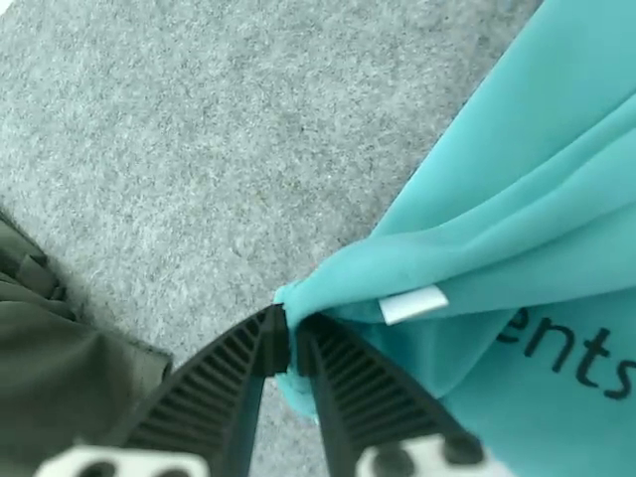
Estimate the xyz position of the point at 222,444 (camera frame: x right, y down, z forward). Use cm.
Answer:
(-1.7, 3.7, 8.1)

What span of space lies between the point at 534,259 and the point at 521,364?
0.113 ft

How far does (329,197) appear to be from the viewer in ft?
0.628

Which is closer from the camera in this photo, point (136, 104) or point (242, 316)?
point (242, 316)

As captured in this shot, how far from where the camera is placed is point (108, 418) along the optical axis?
0.200m

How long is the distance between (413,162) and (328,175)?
3.7 cm

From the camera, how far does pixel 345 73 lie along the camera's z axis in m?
0.198

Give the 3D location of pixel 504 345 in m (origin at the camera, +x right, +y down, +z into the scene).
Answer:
(0.057, 0.032, 0.137)

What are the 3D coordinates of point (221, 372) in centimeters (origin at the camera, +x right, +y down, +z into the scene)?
(-2.1, 3.0, 10.0)

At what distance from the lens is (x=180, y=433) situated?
82 mm

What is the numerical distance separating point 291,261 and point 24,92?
0.249m

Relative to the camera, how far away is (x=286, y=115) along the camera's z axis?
209 millimetres

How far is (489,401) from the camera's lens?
136mm

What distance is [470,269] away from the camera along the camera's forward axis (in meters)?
0.121

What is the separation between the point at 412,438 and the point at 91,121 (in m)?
0.267

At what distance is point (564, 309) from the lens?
132mm

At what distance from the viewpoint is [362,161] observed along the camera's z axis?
0.187 m

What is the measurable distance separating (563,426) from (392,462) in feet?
0.267

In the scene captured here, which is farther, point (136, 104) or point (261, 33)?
point (136, 104)

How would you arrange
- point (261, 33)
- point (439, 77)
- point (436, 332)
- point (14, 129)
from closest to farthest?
point (436, 332), point (439, 77), point (261, 33), point (14, 129)

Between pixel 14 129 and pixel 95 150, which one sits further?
pixel 14 129

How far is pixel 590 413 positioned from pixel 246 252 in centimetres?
14.2

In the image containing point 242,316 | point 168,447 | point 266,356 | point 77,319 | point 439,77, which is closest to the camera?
point 168,447
